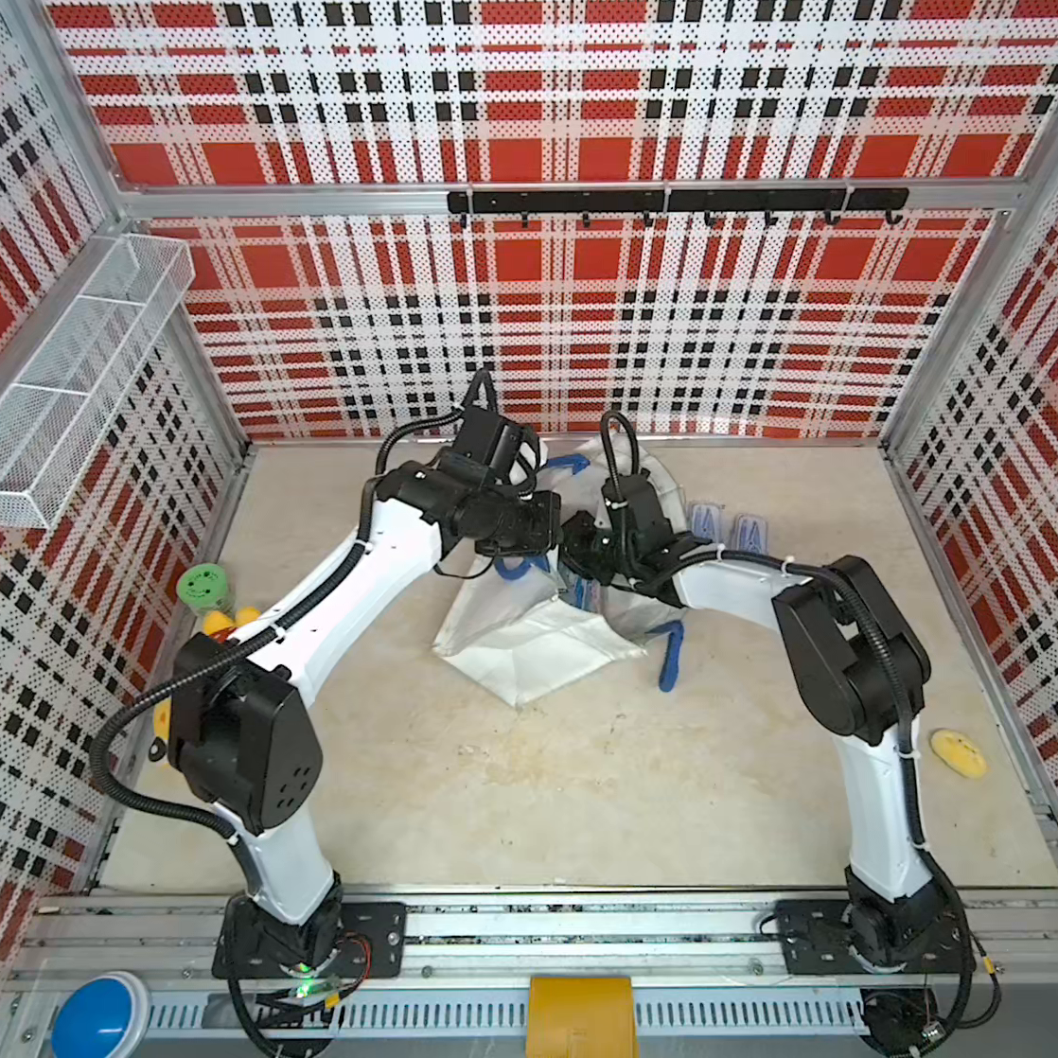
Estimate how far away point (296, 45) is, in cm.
79.1
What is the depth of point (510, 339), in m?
1.13
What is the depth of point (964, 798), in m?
0.86
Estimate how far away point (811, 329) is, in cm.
111.5
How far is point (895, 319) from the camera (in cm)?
108.4
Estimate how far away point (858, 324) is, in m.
1.09
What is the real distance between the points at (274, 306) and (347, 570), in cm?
69.5
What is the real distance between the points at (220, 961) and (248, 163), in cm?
93.7
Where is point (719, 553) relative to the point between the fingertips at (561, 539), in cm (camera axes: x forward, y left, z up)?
-13.7, -15.5, -0.7
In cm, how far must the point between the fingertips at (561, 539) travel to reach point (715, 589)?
21.1
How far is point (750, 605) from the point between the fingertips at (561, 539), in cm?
26.0
